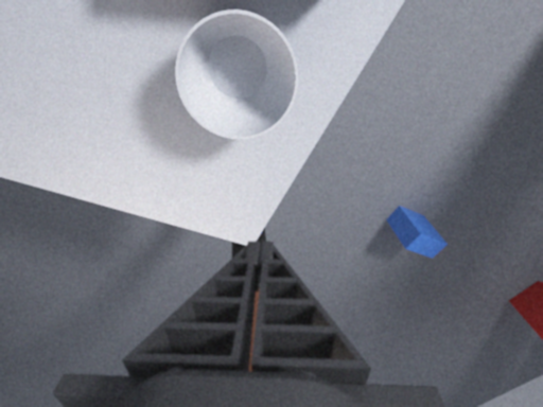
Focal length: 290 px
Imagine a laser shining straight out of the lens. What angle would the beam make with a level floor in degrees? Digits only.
53

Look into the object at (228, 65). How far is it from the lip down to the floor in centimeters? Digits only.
7

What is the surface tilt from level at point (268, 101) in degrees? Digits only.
61

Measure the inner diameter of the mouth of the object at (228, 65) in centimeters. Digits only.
12

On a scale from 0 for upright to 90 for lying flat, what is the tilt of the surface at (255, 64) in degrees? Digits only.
90

